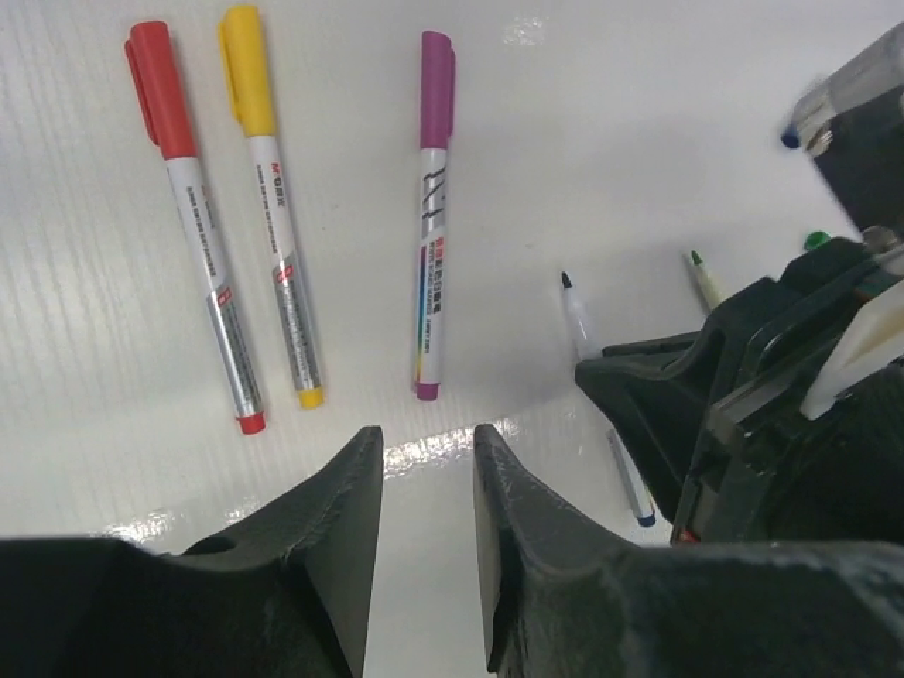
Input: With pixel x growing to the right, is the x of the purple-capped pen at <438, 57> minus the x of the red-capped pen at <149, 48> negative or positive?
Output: Positive
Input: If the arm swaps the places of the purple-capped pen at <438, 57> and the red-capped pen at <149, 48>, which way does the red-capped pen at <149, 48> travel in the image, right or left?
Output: Right
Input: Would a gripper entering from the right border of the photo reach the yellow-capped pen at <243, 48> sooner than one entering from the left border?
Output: No
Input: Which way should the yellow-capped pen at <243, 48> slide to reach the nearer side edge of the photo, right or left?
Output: Left
